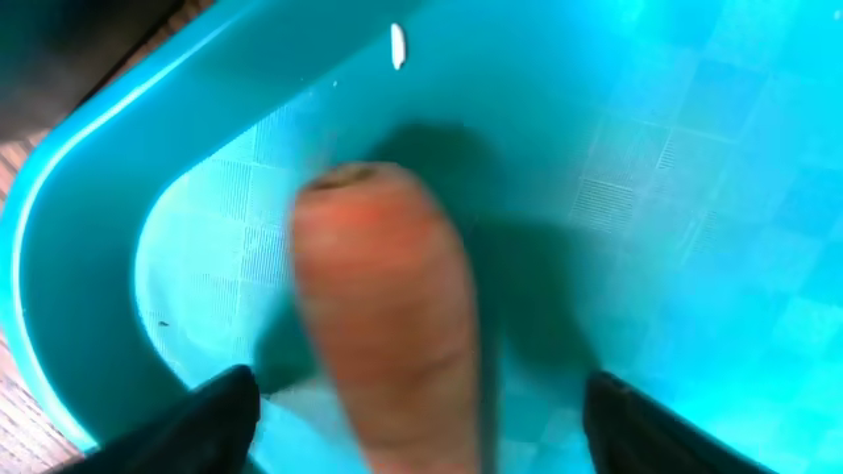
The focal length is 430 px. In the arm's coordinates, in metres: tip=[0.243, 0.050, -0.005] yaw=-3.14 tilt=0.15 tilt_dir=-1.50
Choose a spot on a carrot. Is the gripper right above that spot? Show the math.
Carrot: at (389, 316)
Spot straight below the gripper: (418, 379)
Offset right in the image ≈ -0.005 m
Offset up in the image ≈ 0.025 m
Image right, in the arm's axes = (cos(yaw), sin(yaw)) = (cos(-3.14), sin(-3.14)) = (-1.000, -0.002)
Image up, in the arm's axes = (-sin(yaw), cos(yaw)) = (0.002, -1.000)
Move = offset right × image right + offset up × image up = -0.005 × (-1.000, -0.002) + 0.025 × (0.002, -1.000) = (0.005, -0.025) m
New position = tip + move = (0.243, 0.050) + (0.005, -0.025) = (0.248, 0.025) m
Distance to move = √(0.005² + (-0.025)²) = 0.025 m
Lined up (within 0.02 m)? 0.025 ≥ 0.02, so no
